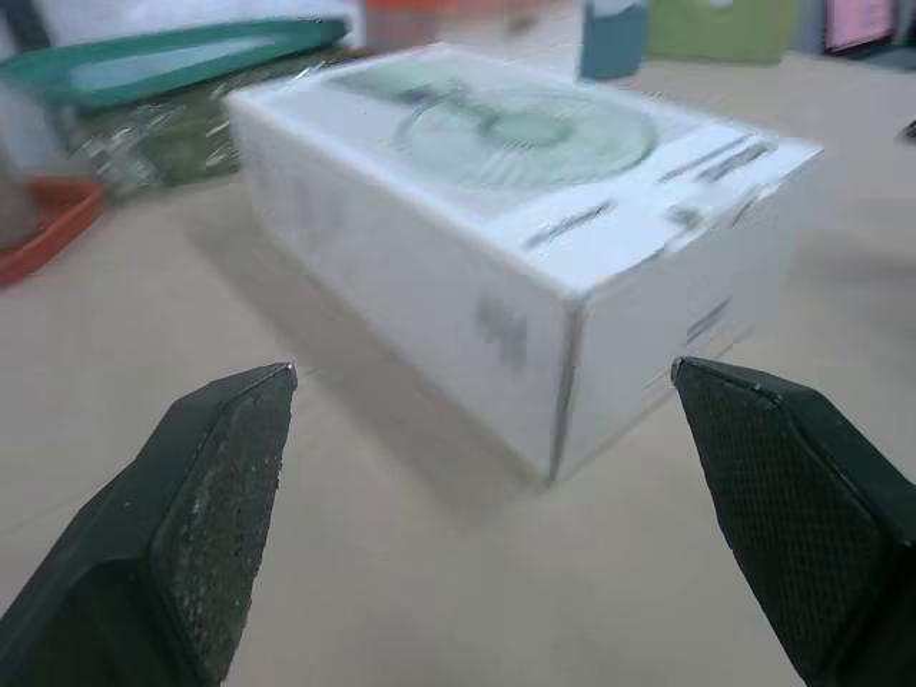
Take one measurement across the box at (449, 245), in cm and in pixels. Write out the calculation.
True size ≈ 27.8 cm
Edges: (250, 188), (748, 331)
Apparent size = √((748 − 250)² + (331 − 188)²) = 518 px
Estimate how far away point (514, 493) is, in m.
0.195
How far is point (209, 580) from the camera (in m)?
0.065
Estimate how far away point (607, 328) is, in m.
0.166
